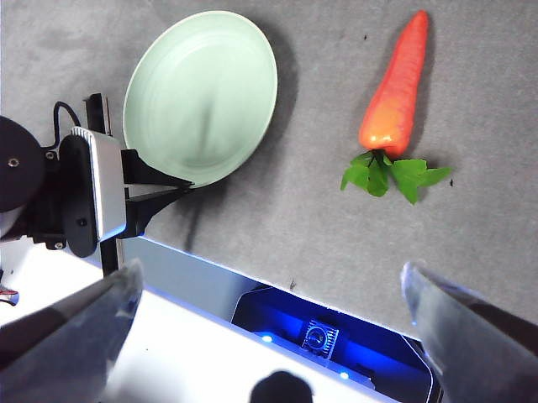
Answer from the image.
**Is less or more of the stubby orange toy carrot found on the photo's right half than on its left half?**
more

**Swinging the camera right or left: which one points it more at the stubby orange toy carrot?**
right

